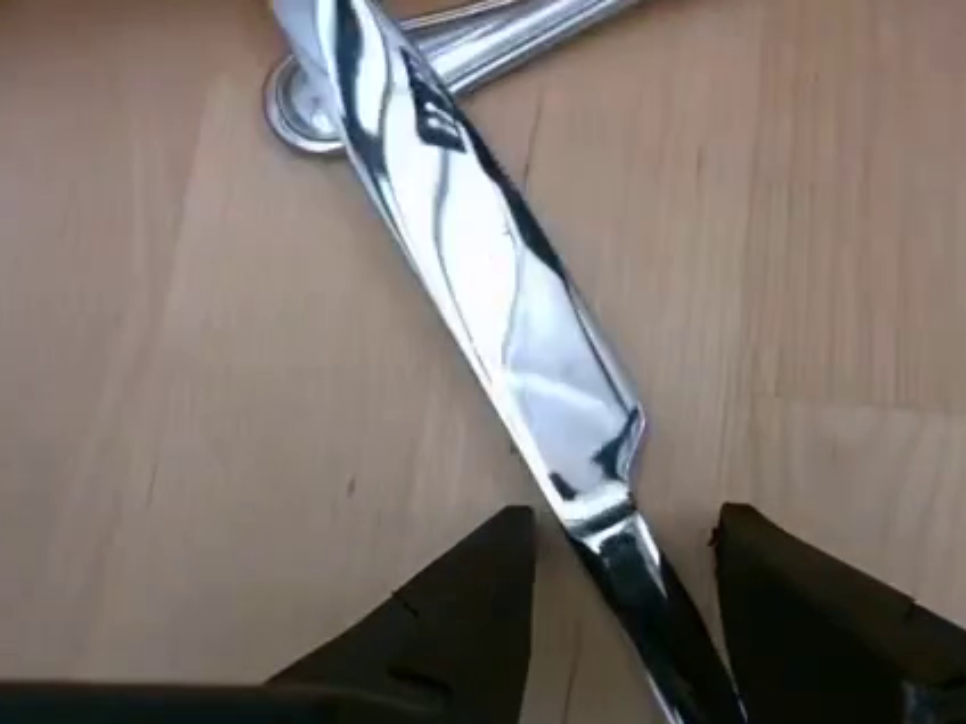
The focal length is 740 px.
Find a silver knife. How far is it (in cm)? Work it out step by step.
Location: (484, 251)
Opposite edges: (501, 417), (612, 355)
Span in pixels = sqrt((612 - 501)**2 + (417 - 355)**2) = 127 px
Actual span ~ 1.7 cm
Depth = focal length * actual span / span in pixels = 740 * 1.7 / 127 = 9.9 cm
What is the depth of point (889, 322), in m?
0.103
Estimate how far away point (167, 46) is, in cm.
11.7
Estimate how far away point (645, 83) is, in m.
0.109
